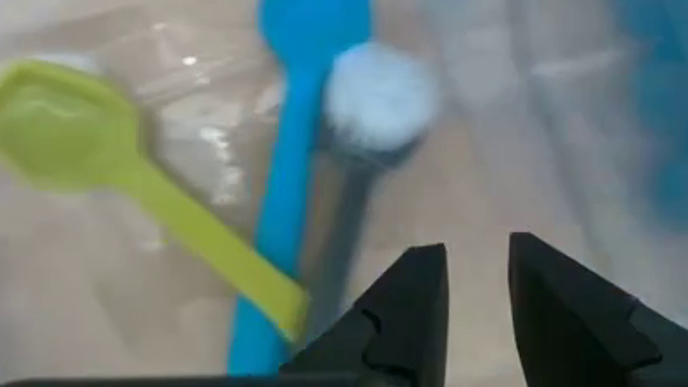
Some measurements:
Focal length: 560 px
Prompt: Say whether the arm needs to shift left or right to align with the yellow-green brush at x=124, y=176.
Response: Left.

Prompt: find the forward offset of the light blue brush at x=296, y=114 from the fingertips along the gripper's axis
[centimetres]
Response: Approximately 10.5 cm.

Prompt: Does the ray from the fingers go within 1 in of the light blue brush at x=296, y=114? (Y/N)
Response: N.

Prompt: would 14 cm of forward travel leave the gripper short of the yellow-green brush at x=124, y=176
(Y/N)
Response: N.

